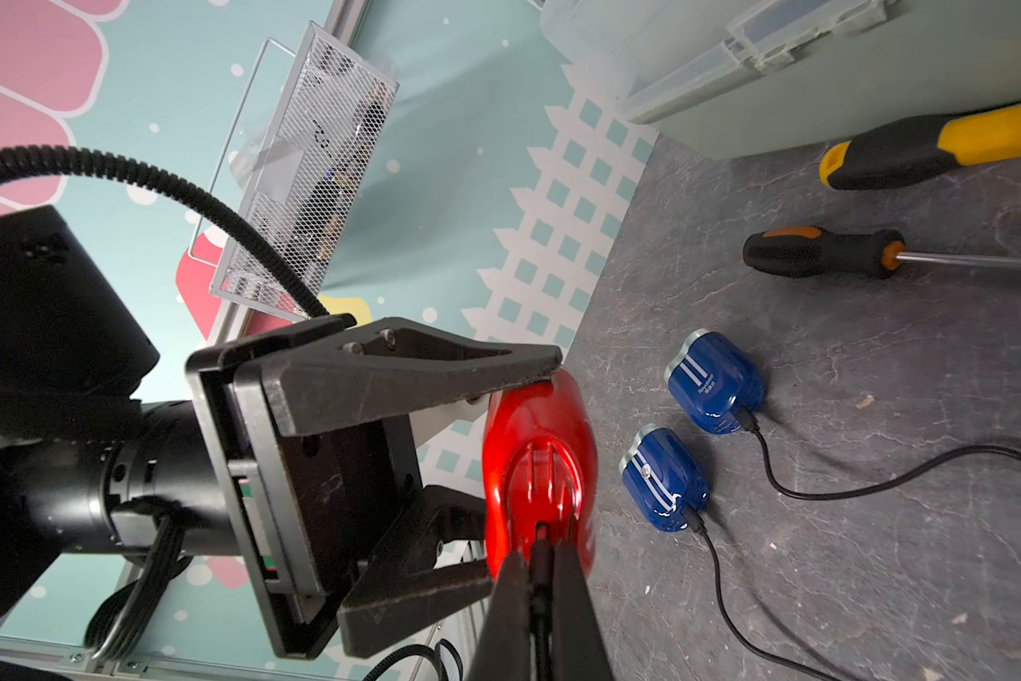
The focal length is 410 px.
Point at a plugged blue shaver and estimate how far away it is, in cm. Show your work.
Position in the image: (716, 384)
Edge pixels: (678, 352), (743, 408)
Apparent span = sqrt((743 - 678)^2 + (408 - 352)^2) = 86 px
True span: about 6.1 cm
Depth = focal length * true span / apparent span = 410 * 6.1 / 86 = 29.1 cm
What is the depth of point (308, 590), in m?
0.13
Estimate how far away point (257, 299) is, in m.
0.41
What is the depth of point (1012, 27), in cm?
16.8
